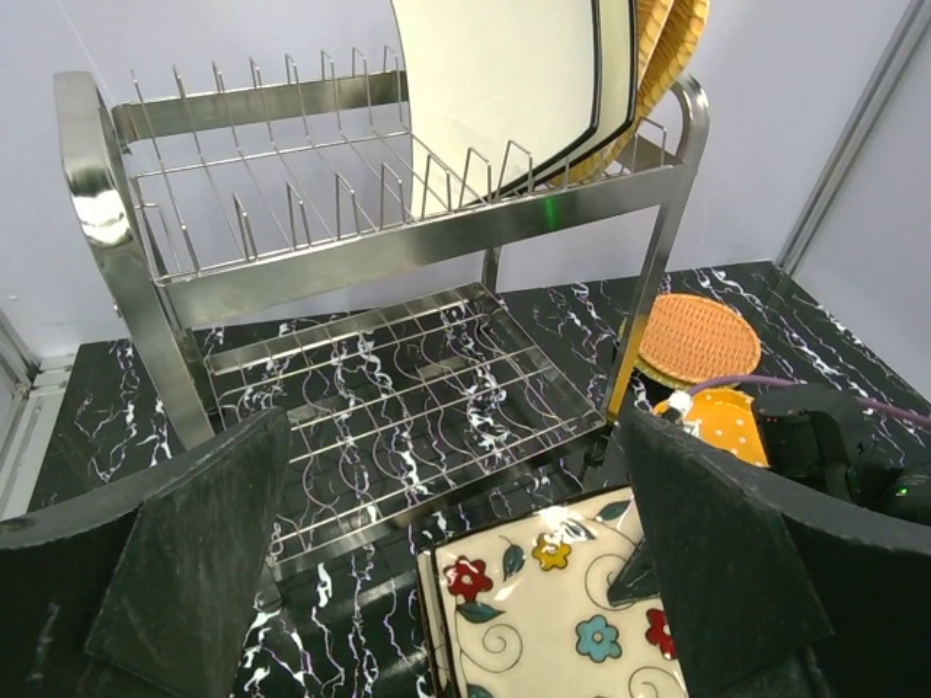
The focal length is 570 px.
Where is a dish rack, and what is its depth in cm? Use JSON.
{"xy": [418, 400], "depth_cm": 71.6}
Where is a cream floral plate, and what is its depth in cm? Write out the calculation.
Position in the image: (521, 618)
Opposite edges: (431, 649), (640, 595)
Apparent size = sqrt((640 - 431)^2 + (649 - 595)^2) = 216 px
Physical size ≈ 18.3 cm
Distance from the camera = focal length * physical size / apparent size = 570 * 18.3 / 216 = 48.3 cm
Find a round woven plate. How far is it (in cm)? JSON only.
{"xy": [696, 341], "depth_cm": 78.6}
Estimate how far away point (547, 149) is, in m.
0.35
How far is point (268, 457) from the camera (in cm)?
13.0
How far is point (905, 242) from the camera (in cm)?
79.2
